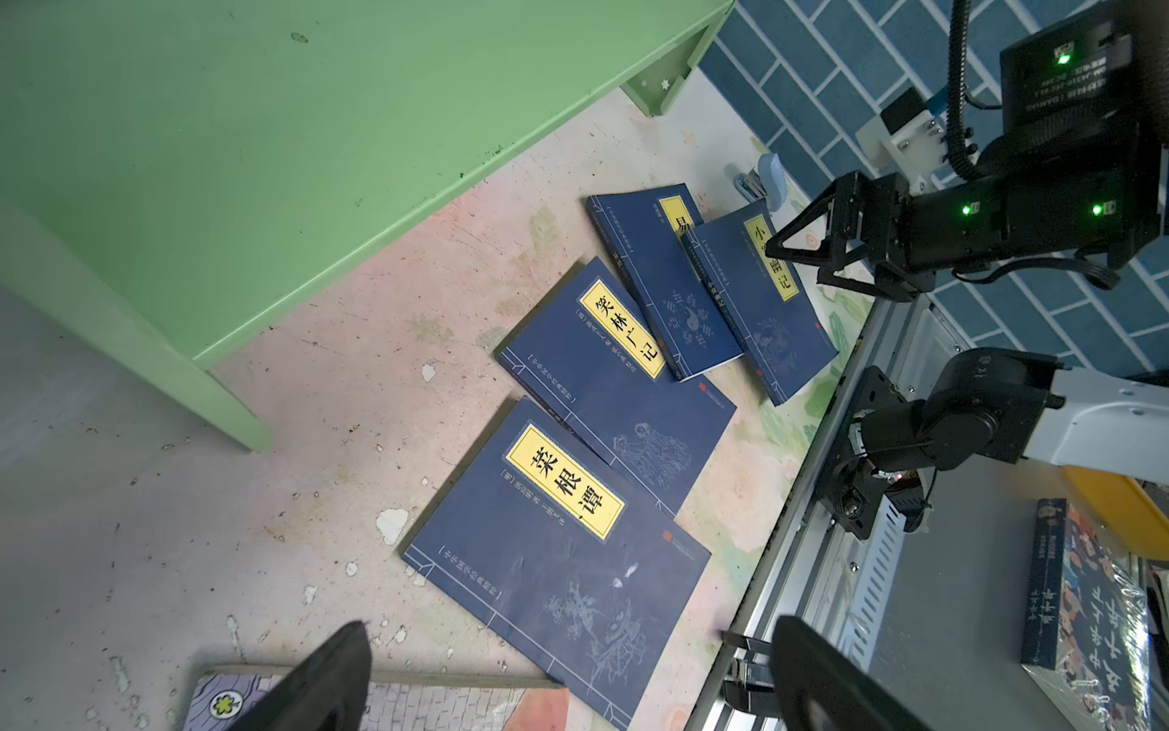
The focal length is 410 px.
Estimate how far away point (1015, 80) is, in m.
0.233
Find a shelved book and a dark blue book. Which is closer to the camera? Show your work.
Shelved book: pixel (643, 219), depth ≈ 40.6 cm
Dark blue book: pixel (545, 544), depth ≈ 28.4 cm
Comparison: 28.4 < 40.6
Closer to the camera: dark blue book
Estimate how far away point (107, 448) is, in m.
0.221
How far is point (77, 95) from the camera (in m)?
0.152
